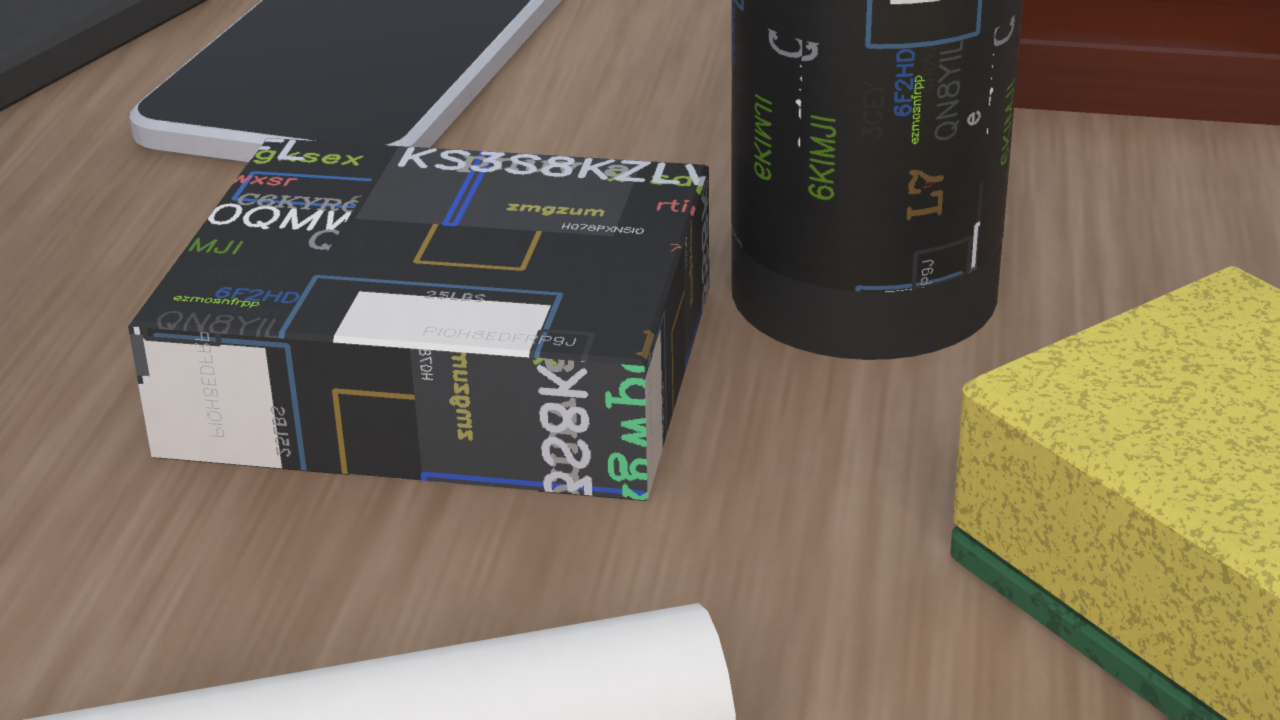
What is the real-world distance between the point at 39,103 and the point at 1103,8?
0.867 feet

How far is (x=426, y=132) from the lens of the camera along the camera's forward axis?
462 millimetres

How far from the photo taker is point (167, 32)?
52.8 cm

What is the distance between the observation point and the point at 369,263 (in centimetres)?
36.6

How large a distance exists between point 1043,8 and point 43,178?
0.248 m

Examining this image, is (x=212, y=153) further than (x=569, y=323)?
Yes

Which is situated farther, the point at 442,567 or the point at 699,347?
the point at 699,347

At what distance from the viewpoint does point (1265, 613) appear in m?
0.279

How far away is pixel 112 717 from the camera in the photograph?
0.892ft

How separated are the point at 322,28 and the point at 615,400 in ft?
0.663

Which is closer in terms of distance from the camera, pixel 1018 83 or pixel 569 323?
pixel 569 323

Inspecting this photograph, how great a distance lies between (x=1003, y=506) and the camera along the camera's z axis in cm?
32.0

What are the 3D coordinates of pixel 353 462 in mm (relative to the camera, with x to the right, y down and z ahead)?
(-50, 18, 358)

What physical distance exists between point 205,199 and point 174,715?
0.199m

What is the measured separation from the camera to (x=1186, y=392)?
0.314 metres

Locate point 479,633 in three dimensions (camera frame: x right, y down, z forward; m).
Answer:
(-0.025, 0.043, 0.324)

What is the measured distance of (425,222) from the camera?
37.8cm

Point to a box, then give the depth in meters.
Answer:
[432,318], 0.350 meters
